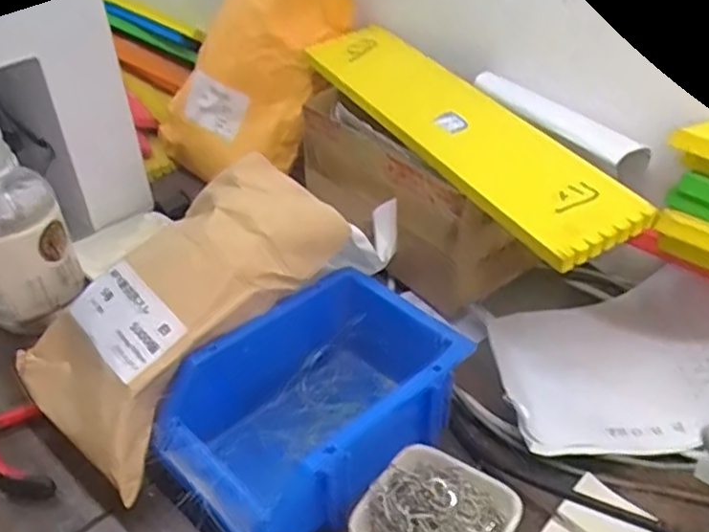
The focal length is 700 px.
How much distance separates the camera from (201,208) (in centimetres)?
51.3

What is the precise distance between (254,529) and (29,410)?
0.705ft

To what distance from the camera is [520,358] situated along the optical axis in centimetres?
52.0

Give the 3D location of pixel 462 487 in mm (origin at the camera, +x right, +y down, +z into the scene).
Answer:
(65, 133, 420)

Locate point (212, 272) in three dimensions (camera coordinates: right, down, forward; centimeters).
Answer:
(-9.3, 0.4, 45.9)

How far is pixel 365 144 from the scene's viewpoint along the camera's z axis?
555 mm

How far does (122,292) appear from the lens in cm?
46.3

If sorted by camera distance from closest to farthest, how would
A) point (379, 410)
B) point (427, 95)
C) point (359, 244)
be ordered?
point (379, 410)
point (359, 244)
point (427, 95)

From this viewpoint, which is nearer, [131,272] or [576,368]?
[131,272]

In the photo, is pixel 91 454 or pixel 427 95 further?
pixel 427 95

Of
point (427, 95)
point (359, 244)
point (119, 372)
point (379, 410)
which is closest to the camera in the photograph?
point (379, 410)

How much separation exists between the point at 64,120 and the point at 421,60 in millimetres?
322

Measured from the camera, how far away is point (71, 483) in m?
0.460

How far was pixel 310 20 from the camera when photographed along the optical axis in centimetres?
68.2

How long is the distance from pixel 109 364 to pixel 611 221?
0.334 metres

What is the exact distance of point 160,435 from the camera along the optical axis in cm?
44.6

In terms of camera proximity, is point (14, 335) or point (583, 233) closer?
point (583, 233)

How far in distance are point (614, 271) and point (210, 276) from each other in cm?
35.0

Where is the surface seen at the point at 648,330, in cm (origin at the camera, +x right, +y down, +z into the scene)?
(22.7, 5.0, 54.0)

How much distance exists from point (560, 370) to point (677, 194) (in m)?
0.148

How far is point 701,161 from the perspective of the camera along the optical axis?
0.458m

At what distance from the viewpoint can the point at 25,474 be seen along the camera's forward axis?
459 millimetres

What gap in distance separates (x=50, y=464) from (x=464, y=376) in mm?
302
